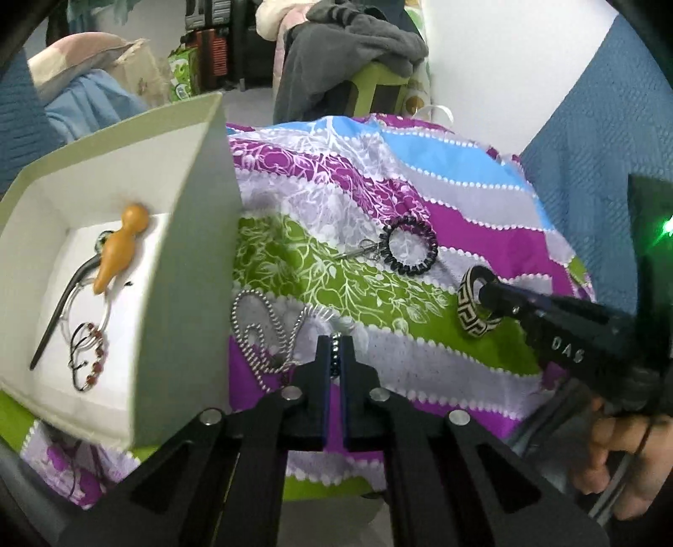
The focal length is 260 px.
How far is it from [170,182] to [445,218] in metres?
0.26

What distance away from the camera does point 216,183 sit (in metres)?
0.13

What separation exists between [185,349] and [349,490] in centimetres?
14.0

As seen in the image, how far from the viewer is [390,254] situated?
0.21 metres

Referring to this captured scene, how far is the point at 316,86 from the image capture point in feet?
1.74

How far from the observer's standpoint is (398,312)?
17.8cm

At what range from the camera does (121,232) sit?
165 millimetres

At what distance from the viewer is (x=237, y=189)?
187 millimetres

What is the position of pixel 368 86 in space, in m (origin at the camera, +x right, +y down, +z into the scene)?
(0.087, -0.475, 0.512)

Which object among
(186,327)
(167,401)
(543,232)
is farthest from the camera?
(543,232)

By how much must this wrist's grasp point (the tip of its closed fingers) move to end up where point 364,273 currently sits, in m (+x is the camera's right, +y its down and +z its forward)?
(0.024, -0.038, 0.068)

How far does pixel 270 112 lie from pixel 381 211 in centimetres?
115.2

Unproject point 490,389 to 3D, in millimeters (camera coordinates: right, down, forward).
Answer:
(128, 91, 168)

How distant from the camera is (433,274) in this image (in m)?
0.21

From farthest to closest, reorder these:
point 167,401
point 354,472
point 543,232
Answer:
point 543,232 → point 354,472 → point 167,401

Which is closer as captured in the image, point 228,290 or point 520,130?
point 228,290

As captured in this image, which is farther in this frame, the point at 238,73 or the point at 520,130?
the point at 238,73

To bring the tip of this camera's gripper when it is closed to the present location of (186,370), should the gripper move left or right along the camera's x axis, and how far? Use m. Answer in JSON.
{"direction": "left", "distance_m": 0.057}

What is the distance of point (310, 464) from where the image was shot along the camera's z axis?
0.13 meters

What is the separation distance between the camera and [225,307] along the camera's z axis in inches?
6.06

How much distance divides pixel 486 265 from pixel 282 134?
0.858 feet

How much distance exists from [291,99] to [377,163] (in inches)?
23.47

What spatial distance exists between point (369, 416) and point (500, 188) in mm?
313

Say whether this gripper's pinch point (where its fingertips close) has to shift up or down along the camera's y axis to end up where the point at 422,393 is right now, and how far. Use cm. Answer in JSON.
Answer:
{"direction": "down", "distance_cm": 4.8}

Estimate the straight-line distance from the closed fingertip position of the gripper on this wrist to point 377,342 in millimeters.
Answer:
46

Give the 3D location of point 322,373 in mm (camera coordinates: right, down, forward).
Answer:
(-4, 36, 93)

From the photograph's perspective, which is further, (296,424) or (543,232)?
(543,232)
